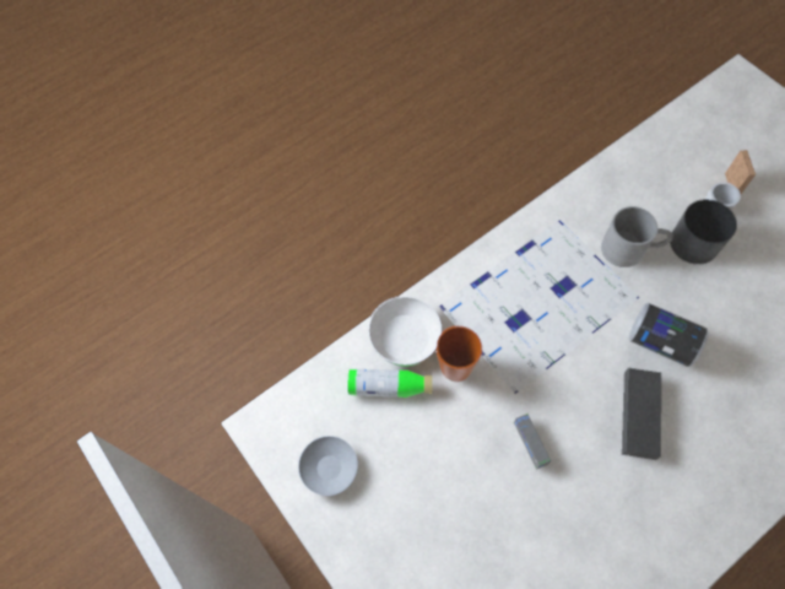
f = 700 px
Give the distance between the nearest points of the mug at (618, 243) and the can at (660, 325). 0.093 m
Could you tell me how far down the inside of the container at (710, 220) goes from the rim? 0.077 m
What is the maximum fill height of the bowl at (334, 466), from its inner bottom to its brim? 0.023 m
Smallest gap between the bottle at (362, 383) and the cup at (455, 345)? 0.019 m
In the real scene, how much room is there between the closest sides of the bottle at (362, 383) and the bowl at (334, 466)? 0.073 m
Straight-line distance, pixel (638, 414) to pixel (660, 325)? 0.151 m
